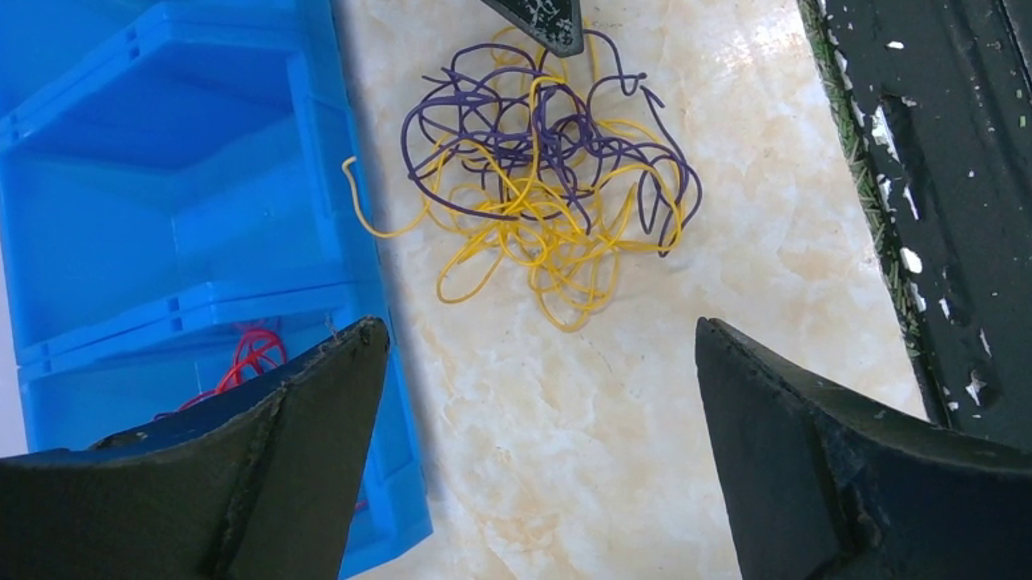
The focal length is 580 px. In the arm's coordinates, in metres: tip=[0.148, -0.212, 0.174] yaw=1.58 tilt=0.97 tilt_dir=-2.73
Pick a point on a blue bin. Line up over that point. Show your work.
Blue bin: at (168, 107)
Going straight down, the gripper lands at: (701, 296)
Gap right in the image ≈ -0.316 m
Gap up in the image ≈ 0.117 m
Image right, in the arm's axes = (cos(yaw), sin(yaw)) = (cos(1.58), sin(1.58)) = (-0.009, 1.000)
Image up, in the arm's axes = (-sin(yaw), cos(yaw)) = (-1.000, -0.009)
Move = gap right * image right + gap up * image up = -0.316 * (-0.009, 1.000) + 0.117 * (-1.000, -0.009) = (-0.114, -0.317) m
Target = tip + move = (0.148, -0.212) + (-0.114, -0.317) = (0.034, -0.529) m
Distance to move = sqrt((-0.114)^2 + (-0.317)^2) = 0.337 m
Already lined up (within 0.02 m)? 0.337 >= 0.02, so no
